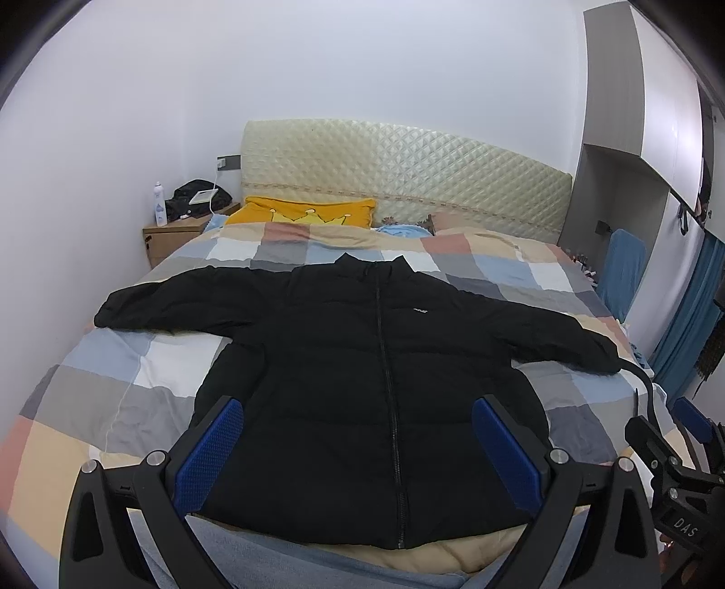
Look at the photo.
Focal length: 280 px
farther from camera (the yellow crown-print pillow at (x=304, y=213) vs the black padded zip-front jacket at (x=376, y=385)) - The yellow crown-print pillow.
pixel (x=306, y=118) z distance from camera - 108.0 cm.
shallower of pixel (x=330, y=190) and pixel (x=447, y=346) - Pixel (x=447, y=346).
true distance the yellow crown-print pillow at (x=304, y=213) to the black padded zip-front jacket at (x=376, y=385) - 90.8 cm.
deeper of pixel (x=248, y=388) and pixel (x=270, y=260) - Pixel (x=270, y=260).
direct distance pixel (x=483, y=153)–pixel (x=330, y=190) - 78.3 cm.
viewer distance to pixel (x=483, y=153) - 108.2 cm.
